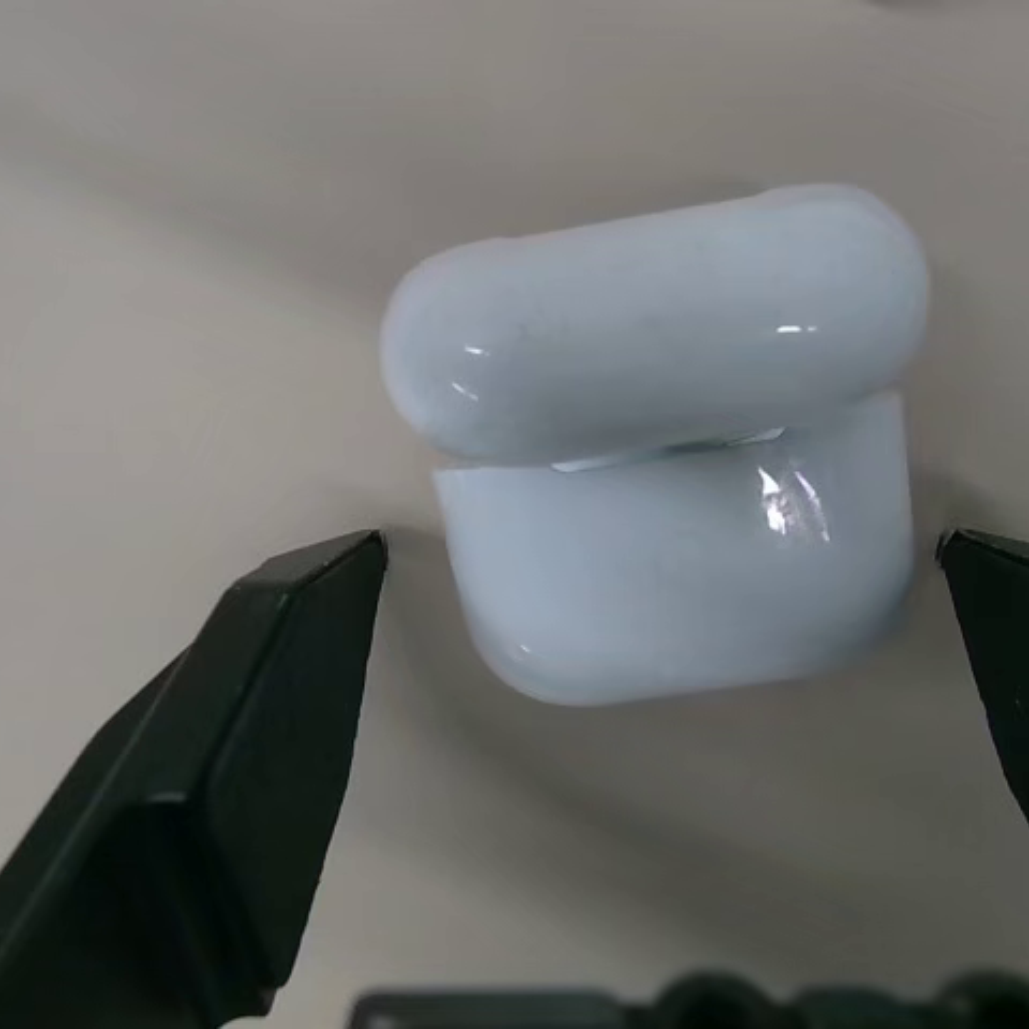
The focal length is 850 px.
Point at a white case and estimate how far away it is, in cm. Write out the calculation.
Pixel: (672, 461)
Opposite edges: (637, 218), (720, 687)
Apparent span = sqrt((720 - 637)^2 + (687 - 218)^2) = 476 px
Real span ≈ 4.8 cm
Depth = focal length * real span / apparent span = 850 * 4.8 / 476 = 8.6 cm
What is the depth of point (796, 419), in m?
0.077
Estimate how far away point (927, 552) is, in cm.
9.8
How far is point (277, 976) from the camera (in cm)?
6.8
